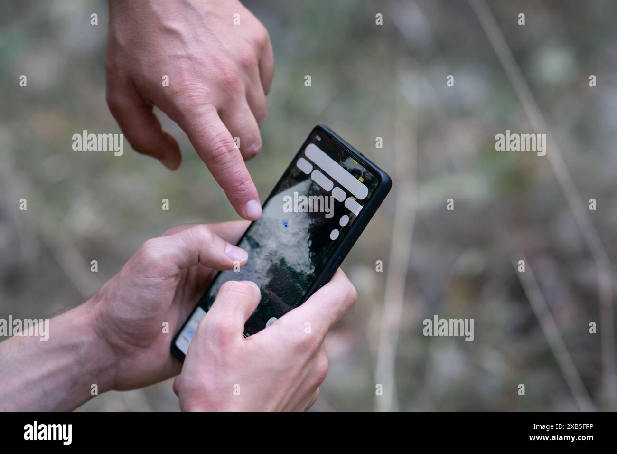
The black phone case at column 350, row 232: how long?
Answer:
15.1 cm
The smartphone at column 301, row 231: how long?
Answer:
15.4 cm
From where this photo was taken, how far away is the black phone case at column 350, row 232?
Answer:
39.8 cm
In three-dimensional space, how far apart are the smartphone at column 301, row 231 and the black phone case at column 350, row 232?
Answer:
3.0 cm
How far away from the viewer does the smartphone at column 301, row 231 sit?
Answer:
41.1 cm
